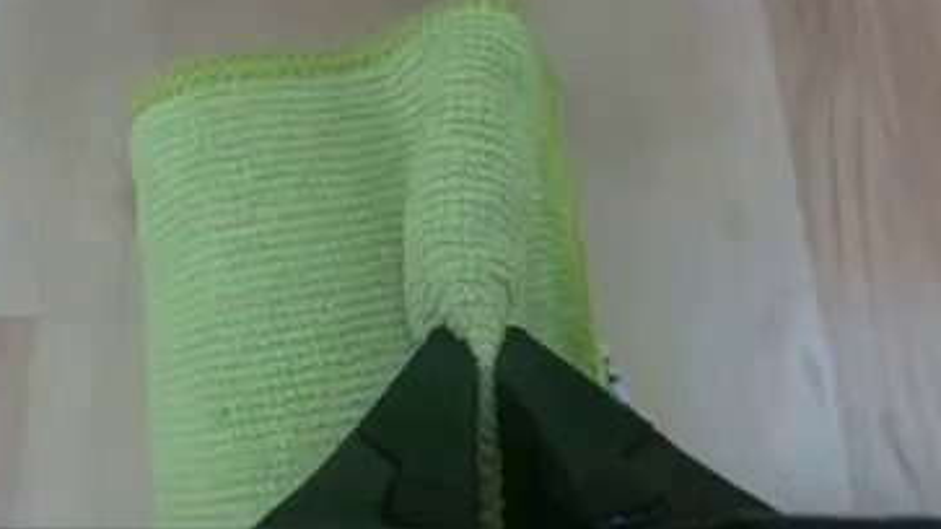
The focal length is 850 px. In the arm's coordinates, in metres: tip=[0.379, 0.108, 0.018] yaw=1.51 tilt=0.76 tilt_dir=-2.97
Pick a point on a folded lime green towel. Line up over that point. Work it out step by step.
Folded lime green towel: at (327, 263)
Going straight down, the gripper lands at: (490, 397)
Offset right in the picture ≈ -0.021 m
Offset up in the picture ≈ 0.017 m
Picture right, in the arm's axes = (cos(yaw), sin(yaw)) = (cos(1.51), sin(1.51)) = (0.061, 0.998)
Picture up, in the arm's axes = (-sin(yaw), cos(yaw)) = (-0.998, 0.061)
Move = offset right × picture right + offset up × picture up = -0.021 × (0.061, 0.998) + 0.017 × (-0.998, 0.061) = (-0.018, -0.020) m
New position = tip + move = (0.379, 0.108) + (-0.018, -0.020) = (0.361, 0.088) m
Length of the move = √((-0.018)² + (-0.020)²) = 0.027 m
Already lined up (within 0.02 m)? 0.027 ≥ 0.02, so no
